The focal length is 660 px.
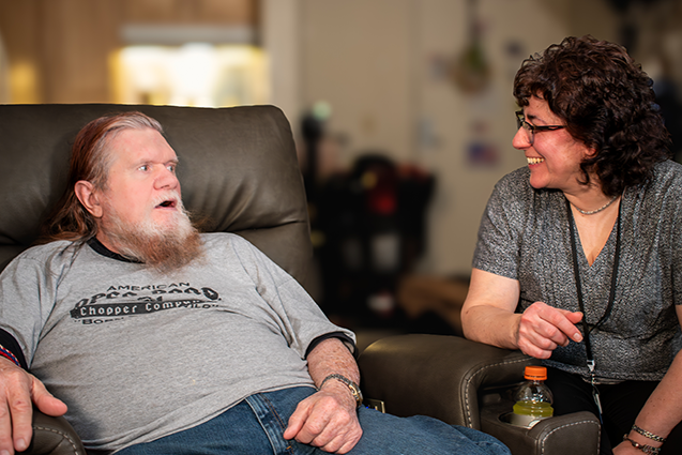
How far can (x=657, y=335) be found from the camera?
134 centimetres

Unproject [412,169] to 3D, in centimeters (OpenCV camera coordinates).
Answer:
(48, -39, 439)

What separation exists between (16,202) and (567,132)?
1.19m

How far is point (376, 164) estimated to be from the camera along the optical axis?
4.33 m

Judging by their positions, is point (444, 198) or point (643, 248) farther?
point (444, 198)

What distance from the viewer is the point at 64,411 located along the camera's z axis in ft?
3.35

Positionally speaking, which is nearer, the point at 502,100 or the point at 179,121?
the point at 179,121

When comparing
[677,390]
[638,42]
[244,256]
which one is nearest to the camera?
[677,390]

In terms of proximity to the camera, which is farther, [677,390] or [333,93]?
[333,93]

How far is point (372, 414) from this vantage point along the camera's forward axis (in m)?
1.23

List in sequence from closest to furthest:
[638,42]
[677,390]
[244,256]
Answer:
[677,390] → [244,256] → [638,42]

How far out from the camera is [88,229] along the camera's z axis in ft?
4.80

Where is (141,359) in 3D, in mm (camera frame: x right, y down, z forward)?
(-364, 241, 1217)

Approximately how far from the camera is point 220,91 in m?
4.51

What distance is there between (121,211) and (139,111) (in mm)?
289

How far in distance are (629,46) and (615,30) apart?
0.19 m

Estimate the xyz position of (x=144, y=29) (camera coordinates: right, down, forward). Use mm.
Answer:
(-1319, -1328, 4471)

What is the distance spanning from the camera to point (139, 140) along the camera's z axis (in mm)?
1439

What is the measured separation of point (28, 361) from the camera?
122cm

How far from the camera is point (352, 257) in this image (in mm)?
4222

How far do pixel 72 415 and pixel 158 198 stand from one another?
18.6 inches

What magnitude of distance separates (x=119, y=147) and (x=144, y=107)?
0.22m

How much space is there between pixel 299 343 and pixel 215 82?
3417 mm
